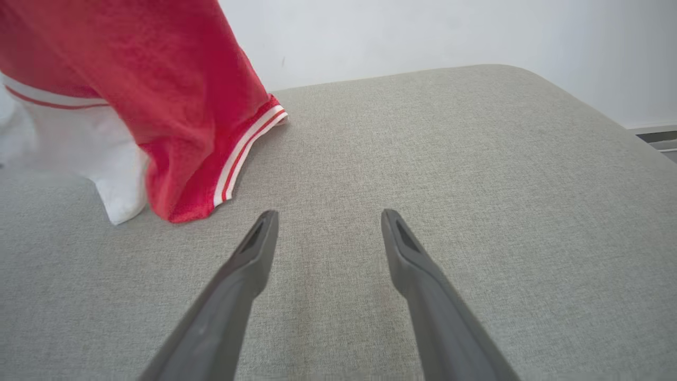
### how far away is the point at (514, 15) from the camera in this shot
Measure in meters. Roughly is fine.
0.50

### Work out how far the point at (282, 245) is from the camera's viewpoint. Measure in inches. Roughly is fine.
8

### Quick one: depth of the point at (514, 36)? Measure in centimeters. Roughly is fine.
53

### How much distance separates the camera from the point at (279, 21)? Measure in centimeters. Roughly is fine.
49

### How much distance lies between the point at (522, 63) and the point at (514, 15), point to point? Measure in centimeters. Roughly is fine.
11

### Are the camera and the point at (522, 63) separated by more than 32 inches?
No

